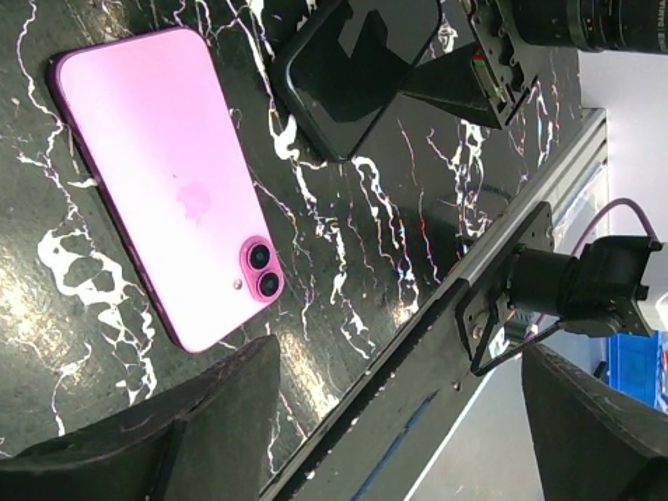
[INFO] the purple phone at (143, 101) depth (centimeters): 23.3
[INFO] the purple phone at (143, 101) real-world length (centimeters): 14.3
